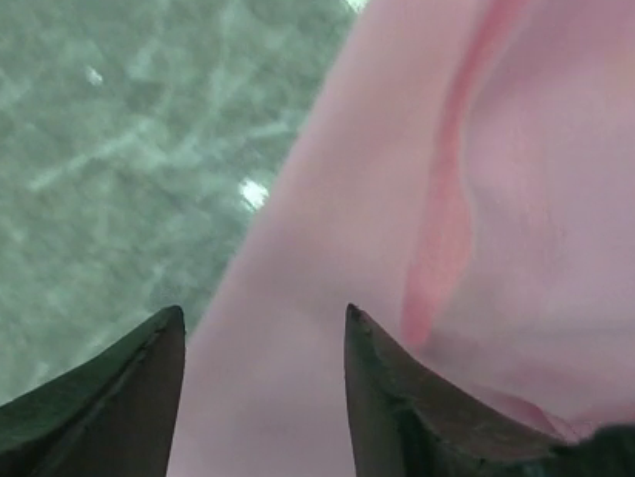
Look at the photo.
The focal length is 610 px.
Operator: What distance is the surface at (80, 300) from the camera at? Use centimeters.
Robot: 27
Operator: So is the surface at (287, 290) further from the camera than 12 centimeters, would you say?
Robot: Yes
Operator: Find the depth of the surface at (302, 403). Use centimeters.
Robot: 22
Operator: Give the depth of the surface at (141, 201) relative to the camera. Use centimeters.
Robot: 24
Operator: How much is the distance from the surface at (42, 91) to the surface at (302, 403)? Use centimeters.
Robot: 18
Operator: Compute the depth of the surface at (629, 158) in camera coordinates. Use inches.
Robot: 6
